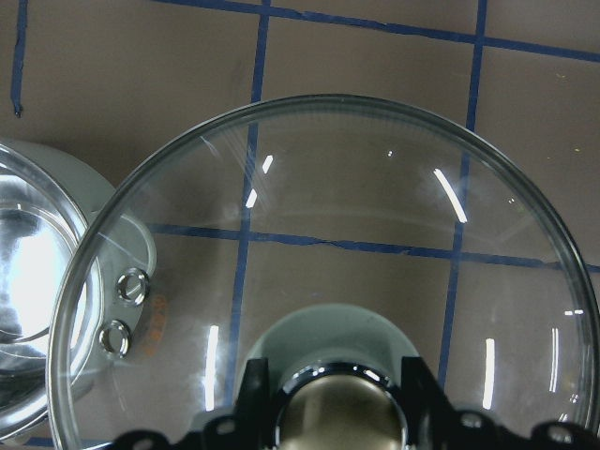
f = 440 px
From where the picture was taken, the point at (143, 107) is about 449 mm away.
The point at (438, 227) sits 477 mm from the camera.
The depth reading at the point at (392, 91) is 470 mm.
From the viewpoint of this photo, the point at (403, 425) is 129 mm away.
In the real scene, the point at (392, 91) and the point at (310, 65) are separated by 92 mm, point to point.
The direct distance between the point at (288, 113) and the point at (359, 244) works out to 286 mm.
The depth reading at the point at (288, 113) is 203 mm.
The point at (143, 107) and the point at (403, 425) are 415 mm apart.
